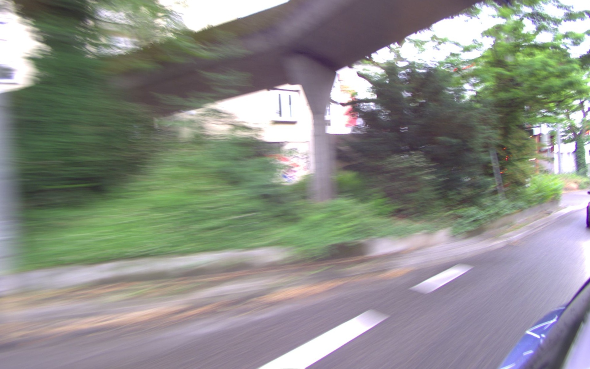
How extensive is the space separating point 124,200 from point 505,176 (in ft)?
38.1

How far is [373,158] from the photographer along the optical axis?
27.4ft

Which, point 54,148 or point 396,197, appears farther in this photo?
point 396,197

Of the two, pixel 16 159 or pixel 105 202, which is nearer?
pixel 16 159

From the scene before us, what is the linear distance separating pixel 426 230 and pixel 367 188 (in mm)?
3175

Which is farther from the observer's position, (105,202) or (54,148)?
(105,202)

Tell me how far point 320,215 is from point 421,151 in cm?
473

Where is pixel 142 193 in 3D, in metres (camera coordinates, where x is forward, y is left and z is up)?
(5.10, 2.49, -0.20)

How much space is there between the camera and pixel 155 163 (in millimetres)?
5849

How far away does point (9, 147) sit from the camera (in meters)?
4.00

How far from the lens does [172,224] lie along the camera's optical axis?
436 cm

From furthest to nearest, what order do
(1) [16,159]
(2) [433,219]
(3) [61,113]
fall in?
(2) [433,219]
(3) [61,113]
(1) [16,159]

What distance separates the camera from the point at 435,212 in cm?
805

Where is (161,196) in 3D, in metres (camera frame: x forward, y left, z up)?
(4.58, 1.94, -0.22)

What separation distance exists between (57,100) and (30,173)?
1080mm

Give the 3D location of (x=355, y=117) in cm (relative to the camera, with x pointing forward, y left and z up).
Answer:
(955, -203, 190)

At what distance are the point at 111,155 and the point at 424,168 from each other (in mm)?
7216

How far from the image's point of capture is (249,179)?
17.9 feet

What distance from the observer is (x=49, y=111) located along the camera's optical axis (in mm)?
4305

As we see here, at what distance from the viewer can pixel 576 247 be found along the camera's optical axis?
6.61 meters

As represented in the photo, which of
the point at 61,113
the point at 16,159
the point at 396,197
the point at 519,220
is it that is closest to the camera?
the point at 16,159

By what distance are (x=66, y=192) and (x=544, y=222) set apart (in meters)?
12.0

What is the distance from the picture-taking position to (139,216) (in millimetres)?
4419
